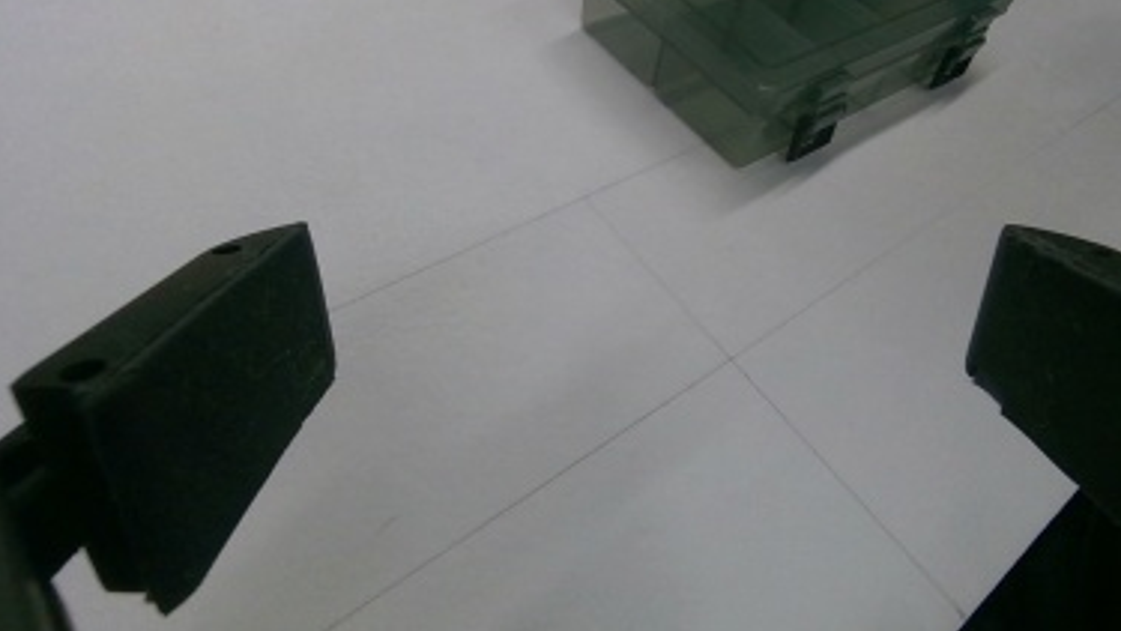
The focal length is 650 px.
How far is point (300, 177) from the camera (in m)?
0.259
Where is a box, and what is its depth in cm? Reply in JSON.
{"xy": [775, 34], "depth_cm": 28.6}
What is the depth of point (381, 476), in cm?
19.6
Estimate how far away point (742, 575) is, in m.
0.195
